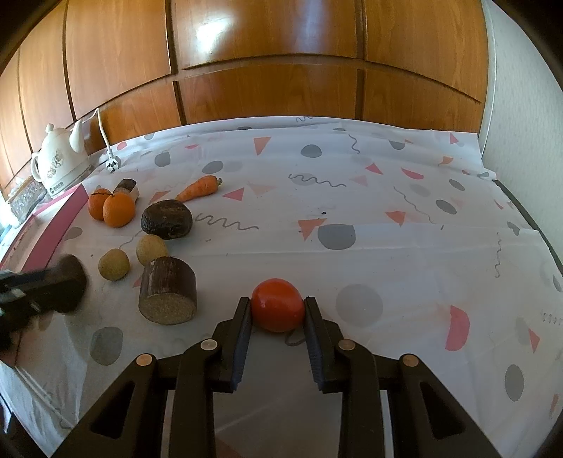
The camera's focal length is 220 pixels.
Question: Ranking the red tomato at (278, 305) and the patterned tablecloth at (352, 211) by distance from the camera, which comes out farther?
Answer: patterned tablecloth

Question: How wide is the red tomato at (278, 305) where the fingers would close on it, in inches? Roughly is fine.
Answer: 1

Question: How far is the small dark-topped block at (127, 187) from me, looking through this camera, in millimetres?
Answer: 207

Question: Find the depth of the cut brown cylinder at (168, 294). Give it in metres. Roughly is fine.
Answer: 0.10

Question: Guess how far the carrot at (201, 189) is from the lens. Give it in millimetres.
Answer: 219

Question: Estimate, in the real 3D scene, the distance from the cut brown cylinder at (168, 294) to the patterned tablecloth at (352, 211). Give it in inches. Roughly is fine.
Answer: 7

